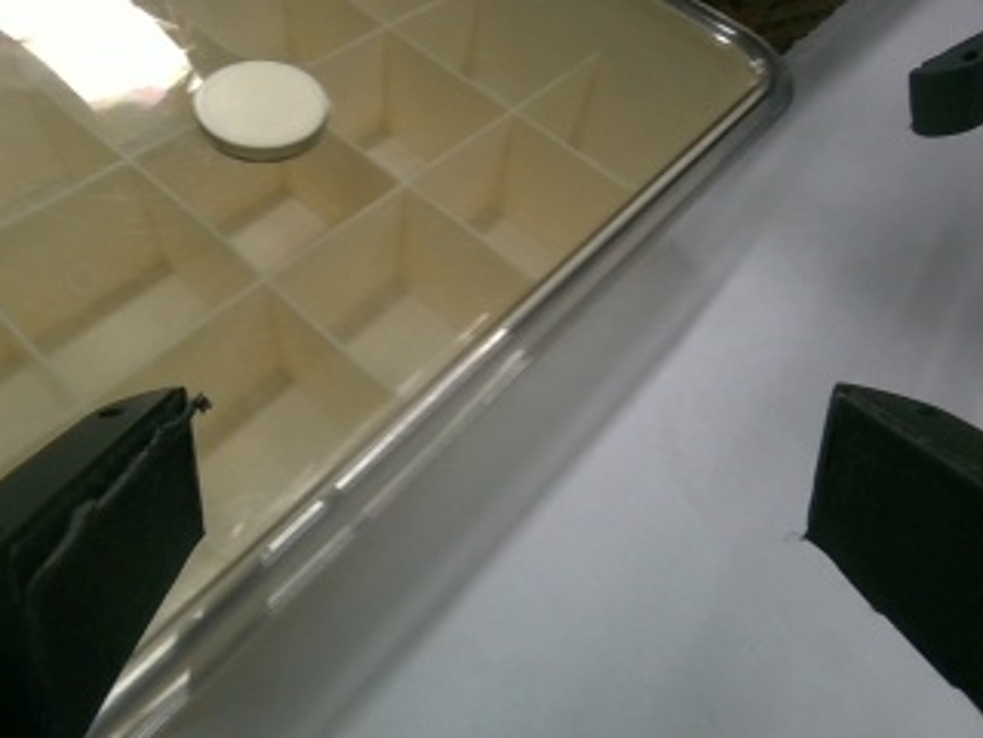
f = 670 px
Operator: Could a parallel gripper set to 0.02m close around the small white round disc? Yes or no?
Robot: No
Operator: Give me the depth of the small white round disc.
Robot: 0.180m
